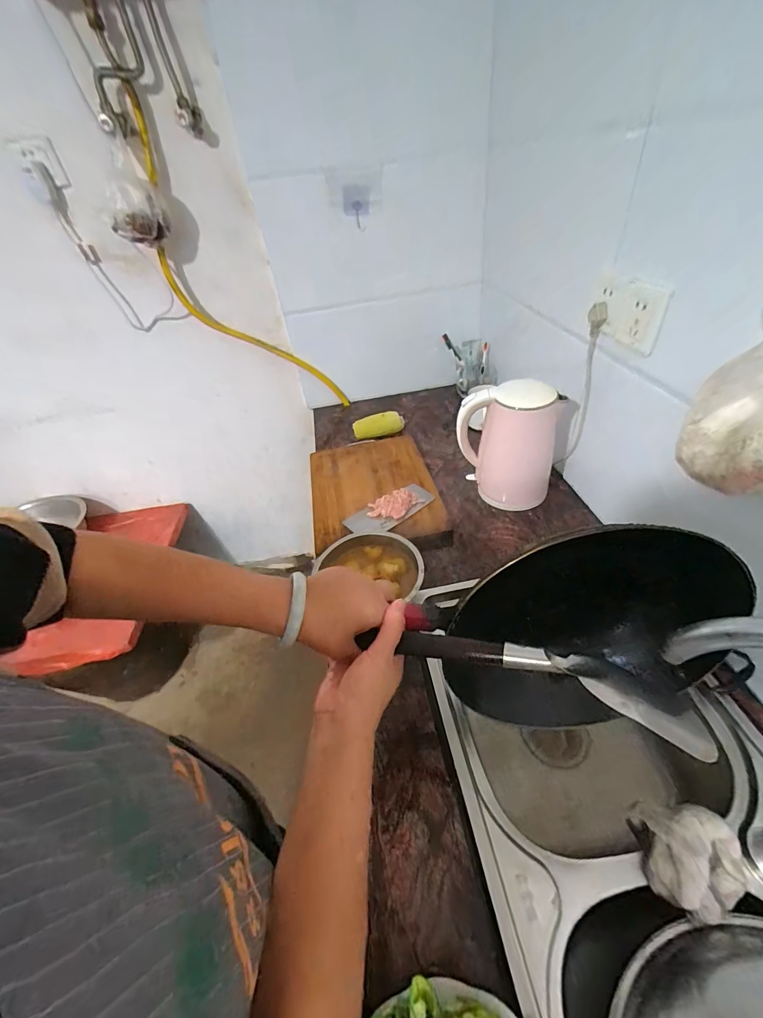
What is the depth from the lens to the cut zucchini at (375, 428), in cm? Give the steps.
Edges: (352, 431), (404, 419)
Actual size across the line of sight ≈ 15.2 cm
Size in pixels = √((404 - 352)² + (431 - 419)²) = 53 px
Focal length ≈ 390 px
Depth = focal length × actual size / size in pixels = 390 × 15.2 / 53 = 111.8 cm
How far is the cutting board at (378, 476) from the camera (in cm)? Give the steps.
Edges: (312, 525), (443, 501)
Actual size across the line of sight ≈ 31.6 cm
Size in pixels = √((443 - 312)² + (525 - 501)²) = 133 px
Depth = focal length × actual size / size in pixels = 390 × 31.6 / 133 = 92.7 cm
